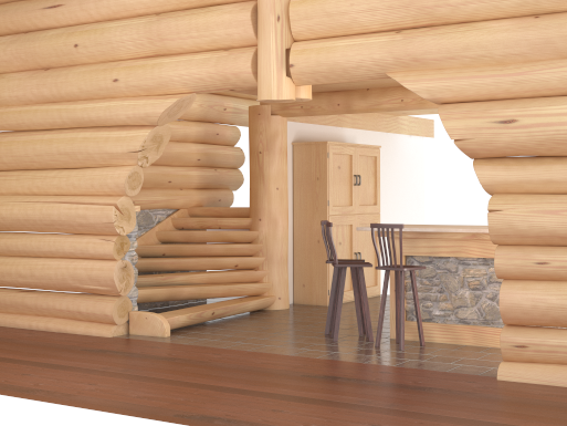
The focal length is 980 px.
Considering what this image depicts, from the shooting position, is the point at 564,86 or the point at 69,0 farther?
the point at 69,0

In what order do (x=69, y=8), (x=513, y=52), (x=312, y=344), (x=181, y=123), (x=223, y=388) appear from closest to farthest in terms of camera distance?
(x=223, y=388)
(x=513, y=52)
(x=312, y=344)
(x=69, y=8)
(x=181, y=123)

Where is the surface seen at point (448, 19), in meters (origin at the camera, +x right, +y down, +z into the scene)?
(1.50, -1.78, 9.21)

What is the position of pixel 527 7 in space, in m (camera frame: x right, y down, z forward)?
(2.12, -1.80, 8.82)

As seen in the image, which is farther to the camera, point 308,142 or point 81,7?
point 308,142

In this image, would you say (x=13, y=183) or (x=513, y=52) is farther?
(x=13, y=183)

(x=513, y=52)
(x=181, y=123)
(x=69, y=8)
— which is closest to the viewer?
(x=513, y=52)

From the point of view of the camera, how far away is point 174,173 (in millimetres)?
14142

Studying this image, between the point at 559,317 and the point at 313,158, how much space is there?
642 cm

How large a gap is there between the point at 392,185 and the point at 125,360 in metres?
9.18

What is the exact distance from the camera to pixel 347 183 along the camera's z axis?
49.4 ft

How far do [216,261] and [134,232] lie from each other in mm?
2256

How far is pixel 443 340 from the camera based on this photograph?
10965mm

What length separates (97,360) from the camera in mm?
9615

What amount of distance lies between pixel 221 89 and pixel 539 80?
11.1ft

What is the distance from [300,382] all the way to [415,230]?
2959 mm

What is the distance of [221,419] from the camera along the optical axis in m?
7.13

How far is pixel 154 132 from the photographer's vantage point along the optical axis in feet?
36.3

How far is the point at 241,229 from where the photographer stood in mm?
14219

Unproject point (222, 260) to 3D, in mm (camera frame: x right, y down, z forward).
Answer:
(-849, 663, 13661)

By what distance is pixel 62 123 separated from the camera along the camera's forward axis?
1161 cm

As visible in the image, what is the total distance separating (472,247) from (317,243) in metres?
4.06

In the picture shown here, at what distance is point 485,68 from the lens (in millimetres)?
9019
